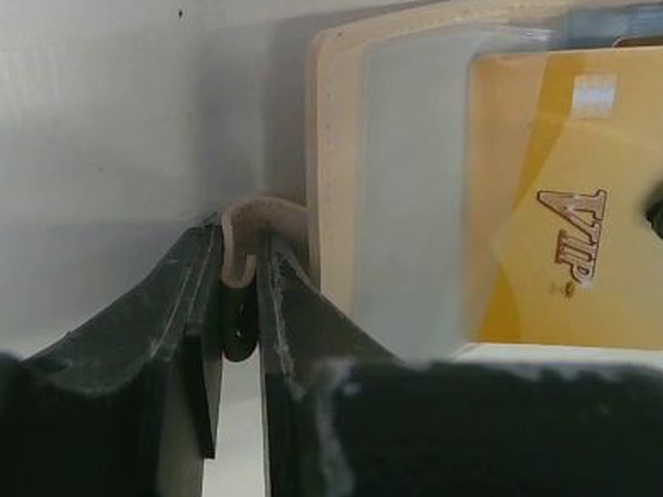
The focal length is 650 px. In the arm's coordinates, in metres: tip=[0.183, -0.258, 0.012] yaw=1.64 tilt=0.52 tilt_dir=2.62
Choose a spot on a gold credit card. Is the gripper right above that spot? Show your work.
Gold credit card: pixel (583, 135)
Going straight down, the gripper lands at: (234, 216)
Offset right in the image ≈ 0.077 m
Offset up in the image ≈ 0.022 m
Image right, in the arm's axes = (cos(yaw), sin(yaw)) = (cos(1.64), sin(1.64)) = (-0.069, 0.998)
Image up, in the arm's axes = (-sin(yaw), cos(yaw)) = (-0.998, -0.069)
Move = offset right · image right + offset up · image up = 0.077 · (-0.069, 0.998) + 0.022 · (-0.998, -0.069) = (-0.027, 0.075) m
Goal = tip + move = (0.183, -0.258) + (-0.027, 0.075) = (0.156, -0.183) m
Length of the move = √((-0.027)² + 0.075²) = 0.080 m
Lined up (within 0.02 m)? 0.080 ≥ 0.02, so no
